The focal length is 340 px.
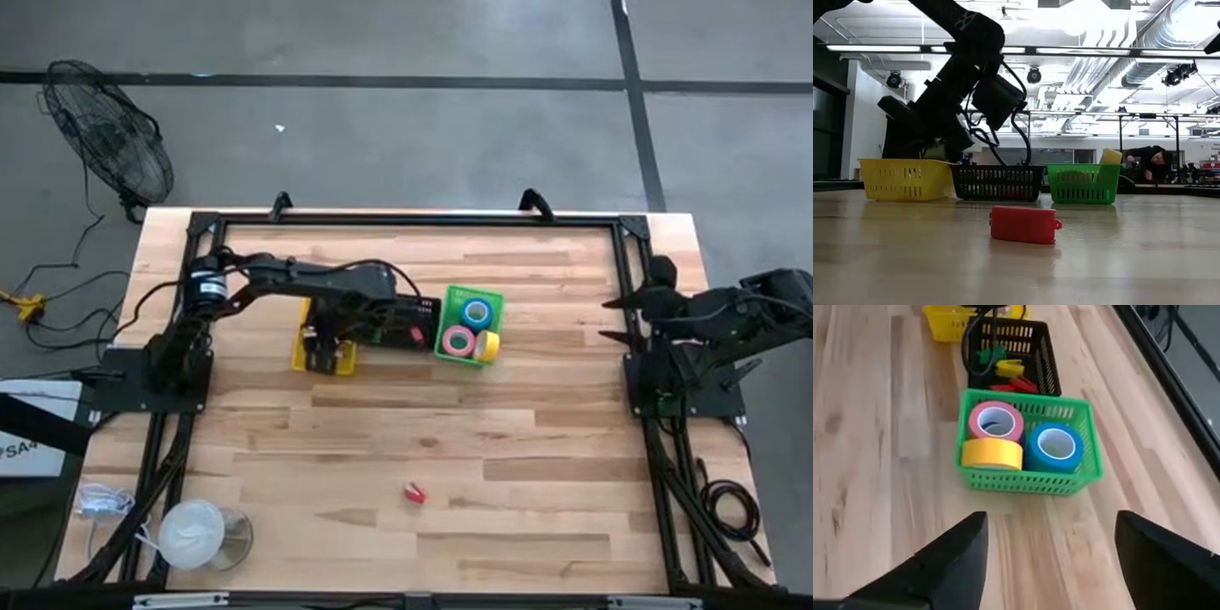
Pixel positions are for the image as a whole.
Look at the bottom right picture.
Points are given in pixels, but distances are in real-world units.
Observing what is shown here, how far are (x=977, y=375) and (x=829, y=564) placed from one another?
11.46 inches

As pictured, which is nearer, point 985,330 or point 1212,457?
point 1212,457

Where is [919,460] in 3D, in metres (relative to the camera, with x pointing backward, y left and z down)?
(-0.396, 0.112, 0.004)

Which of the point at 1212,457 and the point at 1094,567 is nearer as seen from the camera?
the point at 1094,567

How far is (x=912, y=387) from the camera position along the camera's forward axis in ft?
1.516

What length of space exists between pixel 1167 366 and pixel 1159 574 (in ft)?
1.766

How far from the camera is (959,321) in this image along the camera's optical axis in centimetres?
49.2

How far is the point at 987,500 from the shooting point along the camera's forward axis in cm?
37.9

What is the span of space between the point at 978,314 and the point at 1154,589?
43.9 centimetres

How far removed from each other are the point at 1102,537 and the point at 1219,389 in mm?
2040

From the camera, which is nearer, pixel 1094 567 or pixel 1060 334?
pixel 1094 567

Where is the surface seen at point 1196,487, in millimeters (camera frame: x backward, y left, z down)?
(-429, -229, 39)

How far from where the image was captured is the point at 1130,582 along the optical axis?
93 millimetres

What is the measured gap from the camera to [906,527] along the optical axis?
1.138 ft

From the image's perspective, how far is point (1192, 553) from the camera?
0.074 meters

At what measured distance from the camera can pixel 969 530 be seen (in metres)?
0.090

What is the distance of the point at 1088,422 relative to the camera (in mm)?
396
